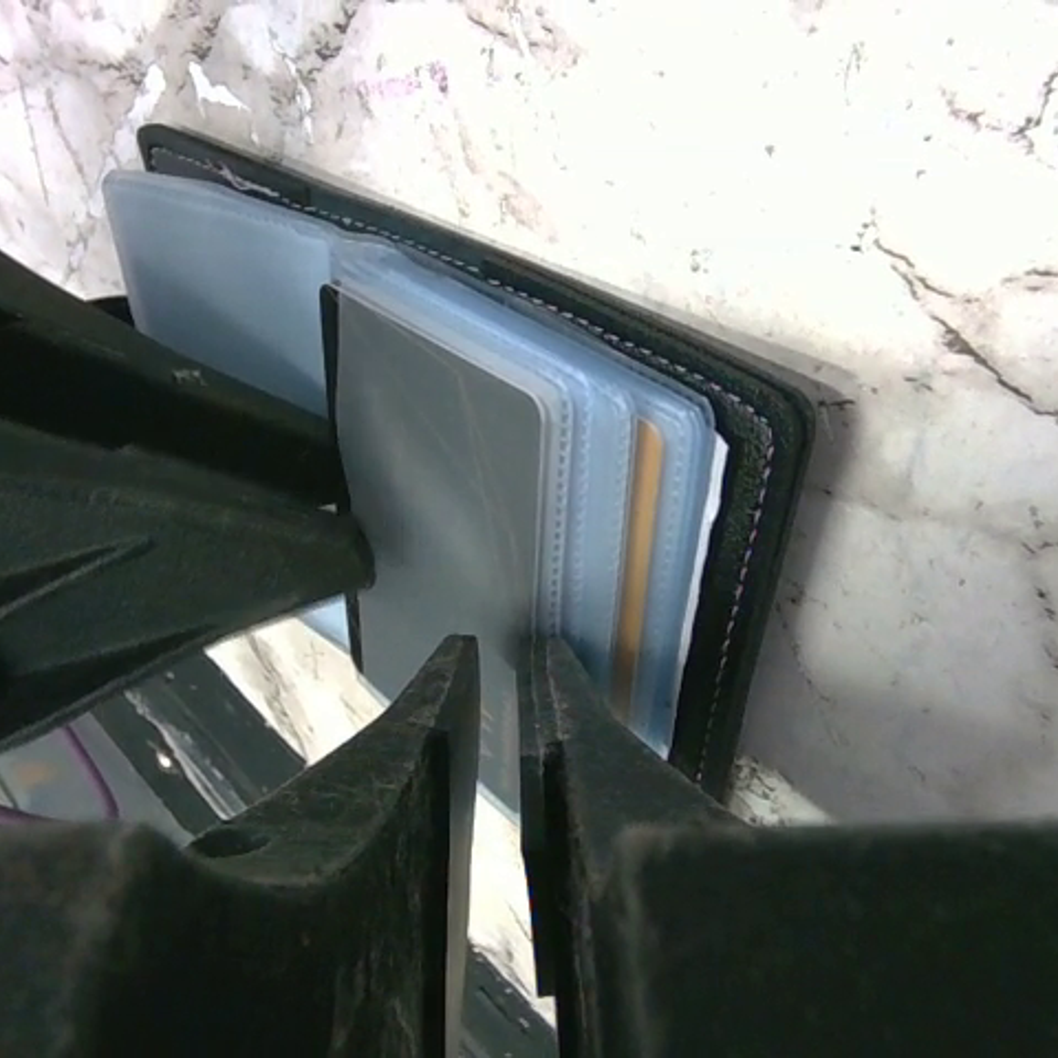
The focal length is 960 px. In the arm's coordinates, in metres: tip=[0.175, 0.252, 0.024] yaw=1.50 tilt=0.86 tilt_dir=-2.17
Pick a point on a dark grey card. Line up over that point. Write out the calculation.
Dark grey card: at (441, 430)
Where the gripper would land: (578, 611)
Error right in the image ≈ -0.019 m
Error up in the image ≈ 0.030 m
Image right, in the arm's axes = (cos(yaw), sin(yaw)) = (cos(1.50), sin(1.50)) = (0.071, 0.997)
Image up, in the arm's axes = (-sin(yaw), cos(yaw)) = (-0.997, 0.071)
Move = error right · image right + error up · image up = -0.019 · (0.071, 0.997) + 0.030 · (-0.997, 0.071) = (-0.031, -0.017) m
New position = tip + move = (0.175, 0.252) + (-0.031, -0.017) = (0.144, 0.235) m
Length of the move = √((-0.031)² + (-0.017)²) = 0.035 m
Lined up to begin with (within 0.02 m)? 0.035 ≥ 0.02, so no
